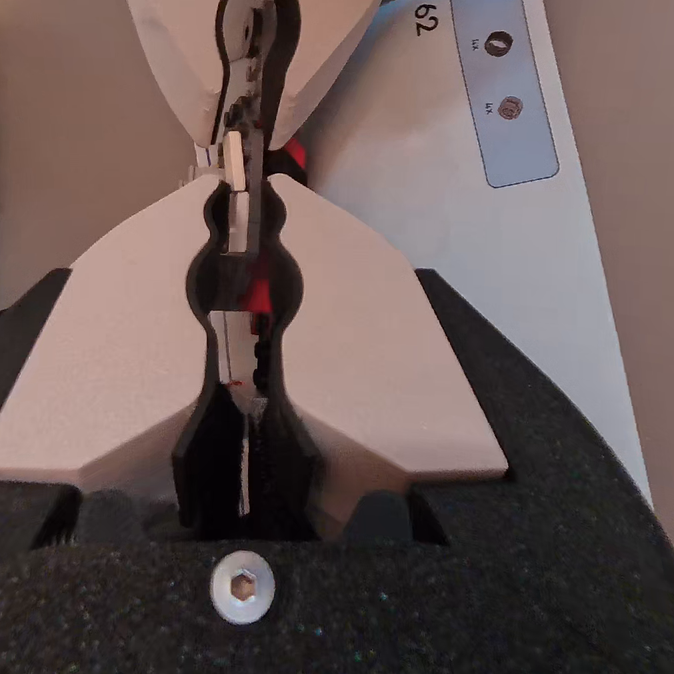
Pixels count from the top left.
1. Report the depth value at pixel (29, 428). Measure in centimeters.
6.7 centimetres
2. What's the camera's distance to pixel (671, 367), in centimeters?
13.4 centimetres
3. is the camera less than 6 centimetres away from pixel (315, 331)
True or false?
false
4. Which is at a greater distance from the camera, pixel (109, 167) or pixel (444, 89)?
pixel (109, 167)
5. How far does pixel (257, 163) lie from the point of view of this shot, in centimeters?
13.3 centimetres
6. Report the point-to-point distance between pixel (257, 163) and pixel (60, 109). Measure in centimeters.
17.4 centimetres
7. Tell me the distance between the camera and pixel (60, 109). Measure in centimeters.
23.8 centimetres
